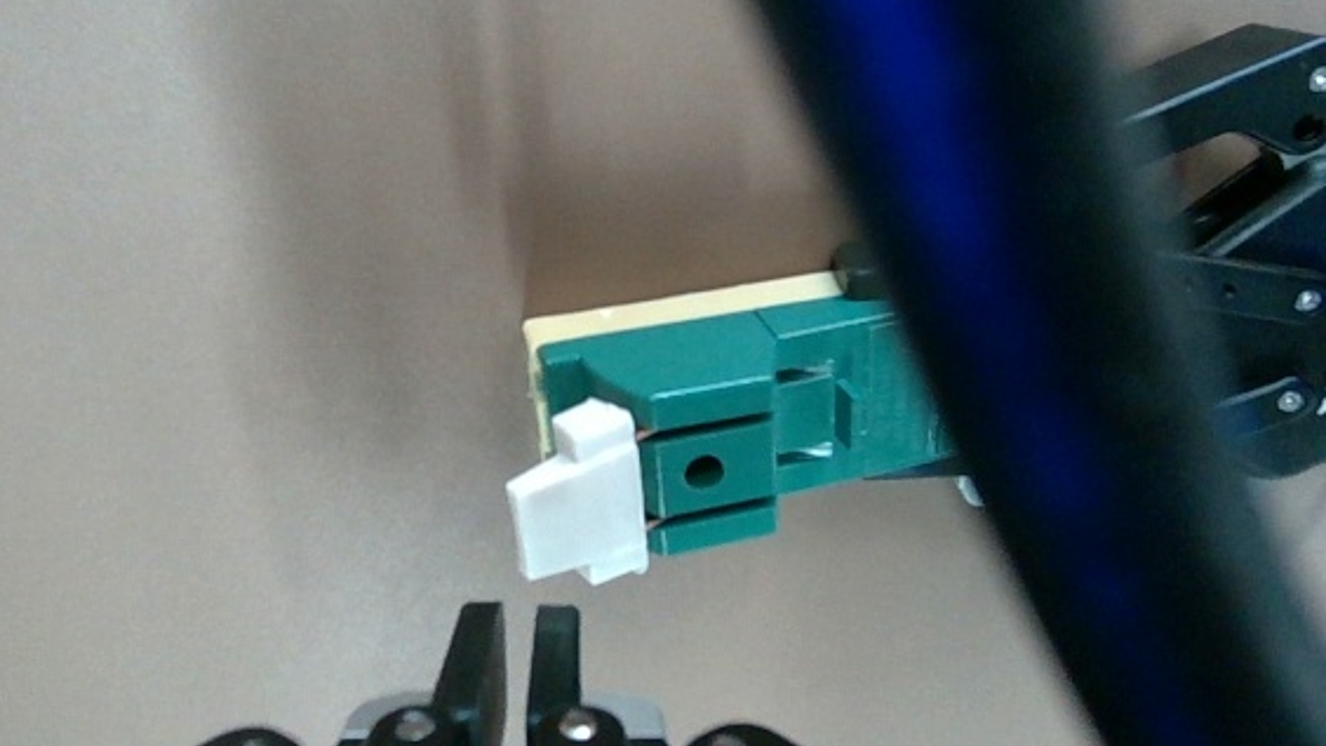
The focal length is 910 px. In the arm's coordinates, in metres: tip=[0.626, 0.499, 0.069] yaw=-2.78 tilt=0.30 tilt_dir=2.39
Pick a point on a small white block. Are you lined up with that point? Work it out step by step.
Small white block: pixel (577, 507)
Going straight down, the gripper lands at: (492, 454)
Gap right in the picture ≈ 0.014 m
Gap up in the picture ≈ 0.017 m (measured in the arm's xy plane; from this camera angle, the point appears below the landing spot)
Picture right, in the arm's axes = (cos(yaw), sin(yaw)) = (cos(-2.78), sin(-2.78)) = (-0.935, -0.354)
Picture up, in the arm's axes = (-sin(yaw), cos(yaw)) = (0.354, -0.935)
Move = gap right × picture right + gap up × picture up = 0.014 × (-0.935, -0.354) + 0.017 × (0.354, -0.935) = (-0.007, -0.021) m
Target = tip + move = (0.626, 0.499) + (-0.007, -0.021) = (0.619, 0.478) m
Distance to move = √((-0.007)² + (-0.021)²) = 0.022 m
Lined up (within 0.02 m)? 0.022 ≥ 0.02, so no
